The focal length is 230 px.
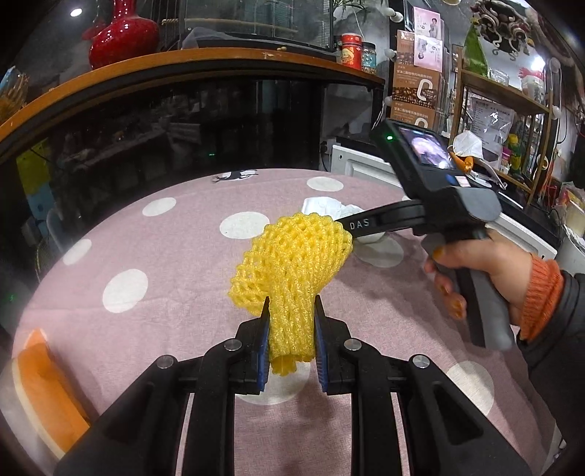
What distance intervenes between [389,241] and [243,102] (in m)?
1.150

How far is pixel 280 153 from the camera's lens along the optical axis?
4.234 feet

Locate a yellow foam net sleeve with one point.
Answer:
(293, 264)

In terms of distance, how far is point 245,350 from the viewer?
0.076m

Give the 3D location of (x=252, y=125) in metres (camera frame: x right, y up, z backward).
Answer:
(-0.238, 0.693, -1.147)

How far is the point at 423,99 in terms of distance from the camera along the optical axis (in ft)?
1.928

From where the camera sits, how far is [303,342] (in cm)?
9.7

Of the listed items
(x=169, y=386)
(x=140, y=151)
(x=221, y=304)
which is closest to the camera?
(x=169, y=386)

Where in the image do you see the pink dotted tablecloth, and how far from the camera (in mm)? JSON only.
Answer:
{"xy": [165, 264], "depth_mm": 246}

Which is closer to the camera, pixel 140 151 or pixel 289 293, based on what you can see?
pixel 289 293

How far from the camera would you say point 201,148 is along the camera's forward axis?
1.067 m

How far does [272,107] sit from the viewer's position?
1139 mm

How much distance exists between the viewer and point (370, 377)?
0.198ft

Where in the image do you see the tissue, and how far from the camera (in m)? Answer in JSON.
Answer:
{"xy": [329, 207], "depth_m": 0.302}

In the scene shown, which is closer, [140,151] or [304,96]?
[140,151]

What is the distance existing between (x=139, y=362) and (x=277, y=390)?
0.126 m

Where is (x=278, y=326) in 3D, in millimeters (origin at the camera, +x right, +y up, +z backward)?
(-7, -37, -101)

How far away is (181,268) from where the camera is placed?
0.796 ft

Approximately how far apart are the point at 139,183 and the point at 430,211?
1.198 m

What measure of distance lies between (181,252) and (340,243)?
0.706ft
